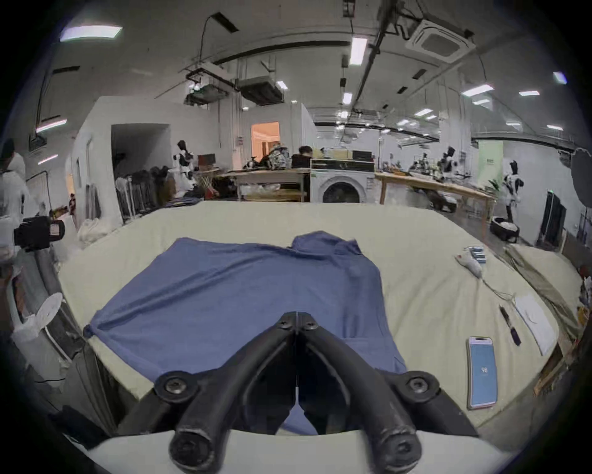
is the camera less than 3.4 metres away from point x=232, y=110
Write 1 for yes and 0 for no. 0
How much farther off is point x=315, y=275 than point x=174, y=366? In meters, please. Number only. 0.23
Which of point x=200, y=97 or point x=168, y=106 is the shorter distance from the camera? point x=168, y=106
Point x=170, y=144 and point x=176, y=341: which is further from the camera? point x=170, y=144
